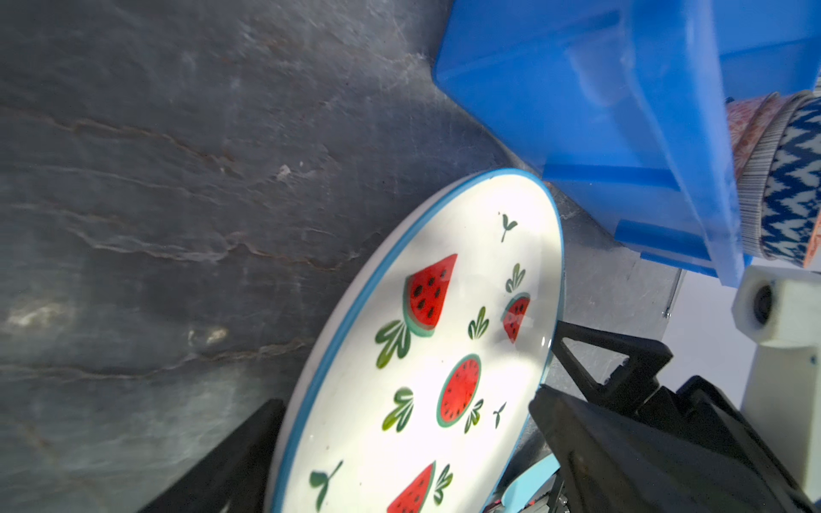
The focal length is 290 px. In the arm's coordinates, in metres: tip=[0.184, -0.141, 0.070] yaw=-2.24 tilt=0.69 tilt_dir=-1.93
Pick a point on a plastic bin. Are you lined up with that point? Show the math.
Plastic bin: at (591, 81)
Going straight down, the gripper lands at: (368, 371)
Error right in the picture ≈ 0.059 m
Error up in the picture ≈ 0.099 m
Picture right, in the arm's axes = (cos(yaw), sin(yaw)) = (cos(-2.24), sin(-2.24)) = (-0.620, -0.784)
Picture up, in the arm's axes = (-sin(yaw), cos(yaw)) = (0.784, -0.620)
Move = error right × picture right + error up × picture up = 0.059 × (-0.620, -0.784) + 0.099 × (0.784, -0.620) = (0.041, -0.108) m
Goal = tip + move = (0.184, -0.141) + (0.041, -0.108) = (0.225, -0.249) m
Length of the move = √(0.041² + (-0.108)²) = 0.116 m
Lined up (within 0.02 m)? 0.116 ≥ 0.02, so no
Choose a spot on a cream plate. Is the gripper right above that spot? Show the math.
Cream plate: at (426, 367)
Going straight down, the gripper lands at: (368, 371)
Error right in the picture ≈ 0.035 m
Error up in the picture ≈ -0.017 m
Picture right, in the arm's axes = (cos(yaw), sin(yaw)) = (cos(-2.24), sin(-2.24)) = (-0.620, -0.784)
Picture up, in the arm's axes = (-sin(yaw), cos(yaw)) = (0.784, -0.620)
Move = error right × picture right + error up × picture up = 0.035 × (-0.620, -0.784) + (-0.017) × (0.784, -0.620) = (-0.035, -0.017) m
Goal = tip + move = (0.184, -0.141) + (-0.035, -0.017) = (0.149, -0.158) m
Length of the move = √((-0.035)² + (-0.017)²) = 0.039 m
Lined up (within 0.02 m)? 0.039 ≥ 0.02, so no
